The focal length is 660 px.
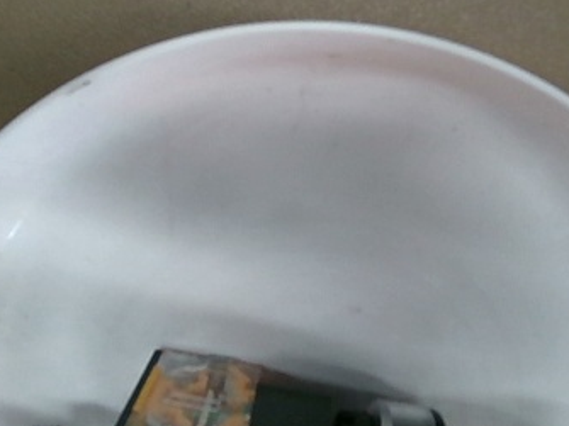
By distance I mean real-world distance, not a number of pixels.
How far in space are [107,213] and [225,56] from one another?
45mm

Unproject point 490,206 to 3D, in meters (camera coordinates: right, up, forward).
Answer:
(0.044, 0.001, 0.139)

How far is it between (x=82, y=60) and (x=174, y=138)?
0.085 ft

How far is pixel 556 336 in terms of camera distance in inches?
5.80

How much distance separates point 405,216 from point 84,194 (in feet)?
0.23

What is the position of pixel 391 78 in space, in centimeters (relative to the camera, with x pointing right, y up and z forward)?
(2.1, 2.6, 12.9)

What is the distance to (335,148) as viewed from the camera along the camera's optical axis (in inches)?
5.41

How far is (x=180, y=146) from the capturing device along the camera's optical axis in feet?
0.46

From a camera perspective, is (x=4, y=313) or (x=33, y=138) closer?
(x=33, y=138)

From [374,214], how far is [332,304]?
2.3 cm

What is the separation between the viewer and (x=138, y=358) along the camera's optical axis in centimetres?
15.6

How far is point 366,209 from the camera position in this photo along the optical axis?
0.465 feet

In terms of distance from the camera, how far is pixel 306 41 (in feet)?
0.40

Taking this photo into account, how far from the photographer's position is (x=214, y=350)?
15.4 centimetres

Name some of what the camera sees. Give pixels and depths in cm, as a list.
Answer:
- pink plate (320, 223): 14.4 cm

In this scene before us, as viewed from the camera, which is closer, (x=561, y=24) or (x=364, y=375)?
(x=561, y=24)

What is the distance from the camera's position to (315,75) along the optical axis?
0.427 ft
